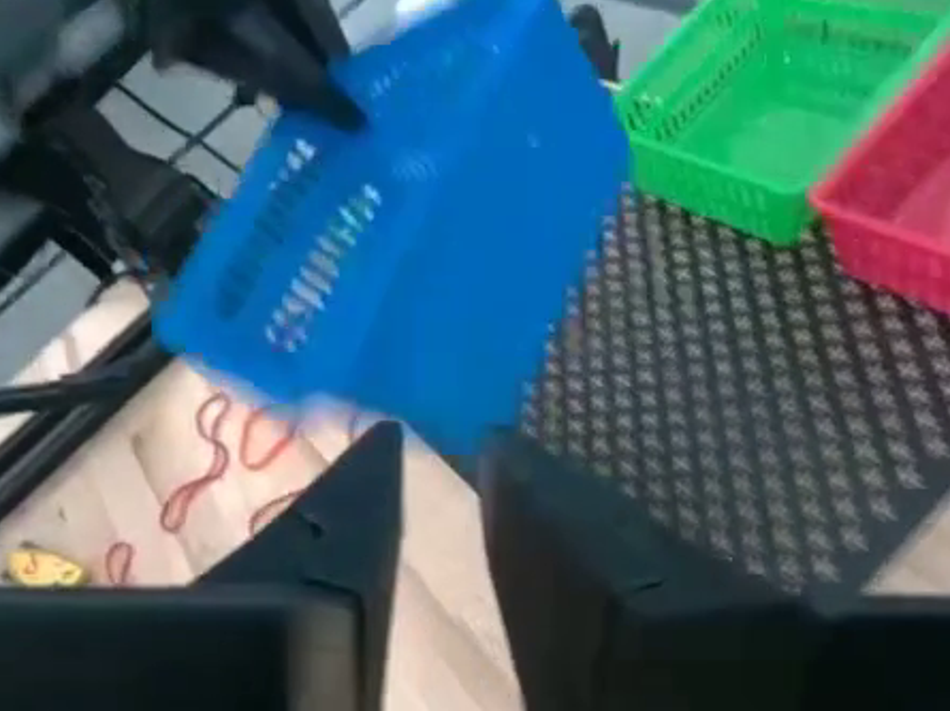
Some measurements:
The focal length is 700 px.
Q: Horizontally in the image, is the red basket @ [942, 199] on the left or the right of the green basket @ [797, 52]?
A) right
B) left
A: A
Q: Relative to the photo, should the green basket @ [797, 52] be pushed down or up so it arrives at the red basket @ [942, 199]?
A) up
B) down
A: B
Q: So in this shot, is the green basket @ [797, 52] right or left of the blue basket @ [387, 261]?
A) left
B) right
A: B
